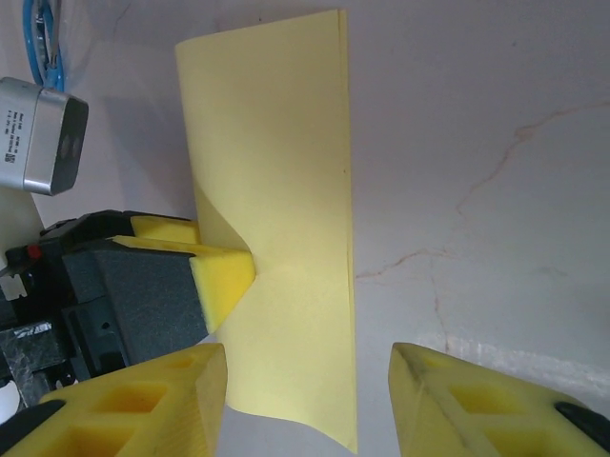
Q: Longest visible extent of the paper seen at [263, 88], in cm? Format: JSON
A: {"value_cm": 20.1}
